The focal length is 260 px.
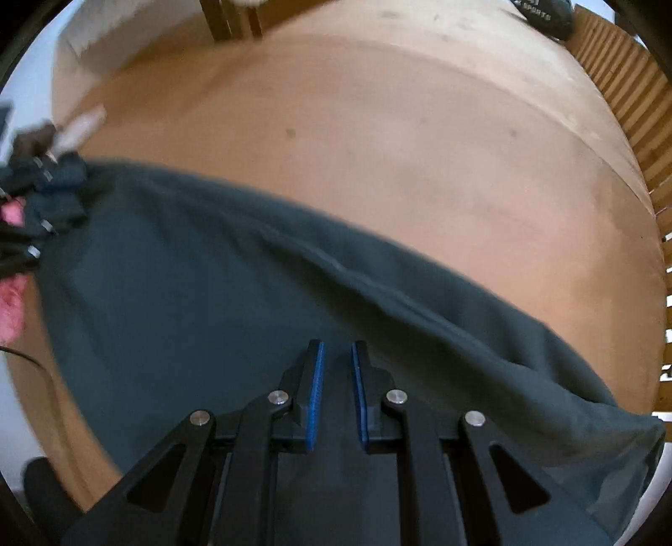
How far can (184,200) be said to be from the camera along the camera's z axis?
16.6 centimetres

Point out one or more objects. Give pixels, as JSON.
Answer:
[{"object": "table", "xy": [420, 147]}, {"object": "garment", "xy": [209, 273]}]

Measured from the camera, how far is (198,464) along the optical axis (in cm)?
5.4

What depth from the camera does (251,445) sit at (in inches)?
2.47

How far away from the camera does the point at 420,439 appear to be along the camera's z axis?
0.064 m

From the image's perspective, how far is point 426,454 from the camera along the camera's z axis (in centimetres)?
5.8
